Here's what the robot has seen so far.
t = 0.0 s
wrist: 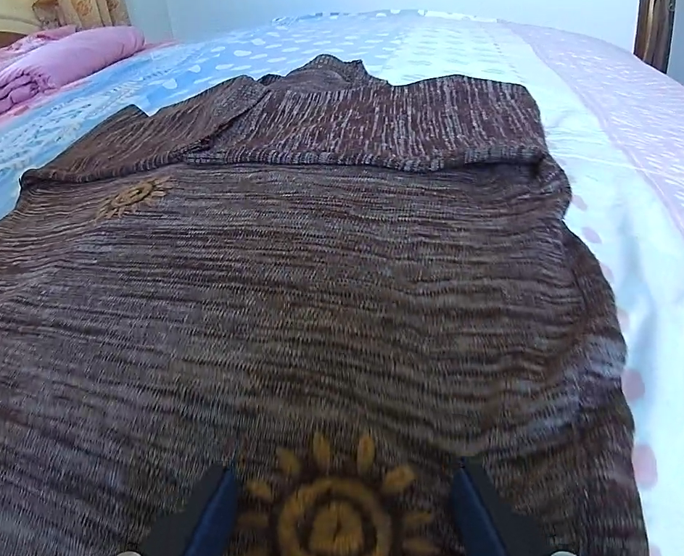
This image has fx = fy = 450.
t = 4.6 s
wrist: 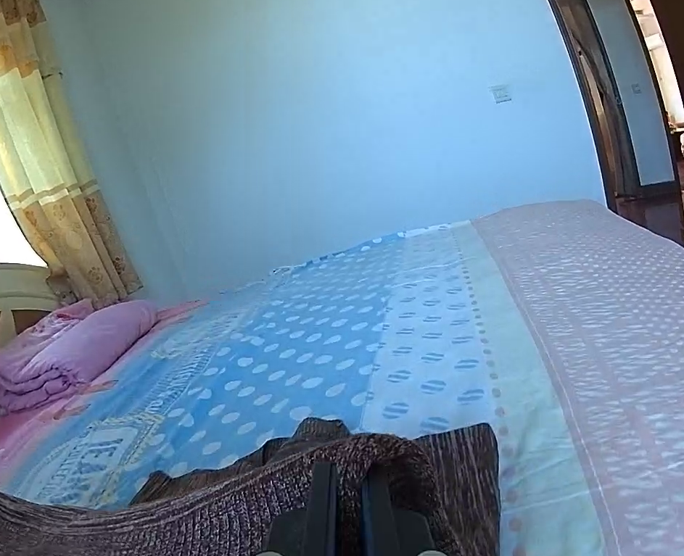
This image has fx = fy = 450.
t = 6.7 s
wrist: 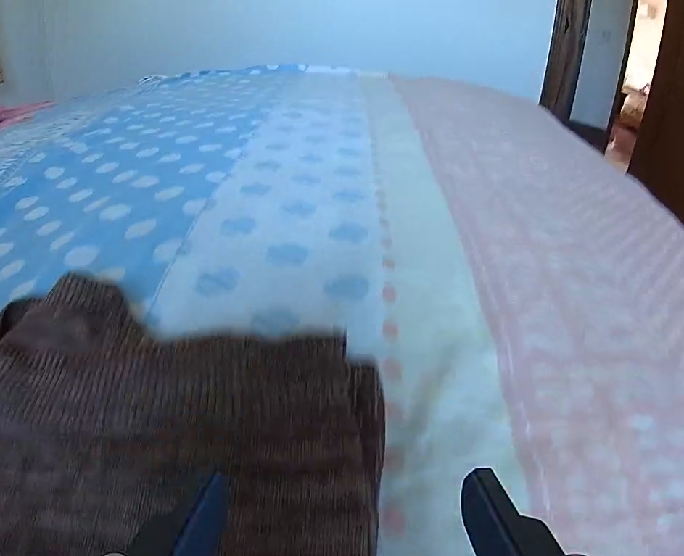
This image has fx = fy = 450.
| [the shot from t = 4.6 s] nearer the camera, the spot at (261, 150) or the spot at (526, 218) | spot at (526, 218) |
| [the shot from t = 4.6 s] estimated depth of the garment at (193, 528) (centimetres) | 14.4 |
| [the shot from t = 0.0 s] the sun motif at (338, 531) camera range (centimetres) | 10.1 |
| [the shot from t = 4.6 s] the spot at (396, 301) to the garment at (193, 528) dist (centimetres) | 71.4 |
